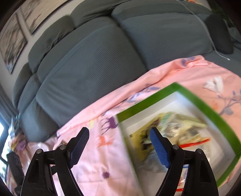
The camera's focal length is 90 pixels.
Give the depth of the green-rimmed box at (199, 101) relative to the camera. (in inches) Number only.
6.1

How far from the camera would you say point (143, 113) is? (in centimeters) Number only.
26.2

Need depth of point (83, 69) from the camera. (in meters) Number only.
0.387

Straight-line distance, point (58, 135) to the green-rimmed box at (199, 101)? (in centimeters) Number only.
72.9

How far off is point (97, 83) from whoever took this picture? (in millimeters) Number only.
410

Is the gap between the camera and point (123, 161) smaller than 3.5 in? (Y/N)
N.

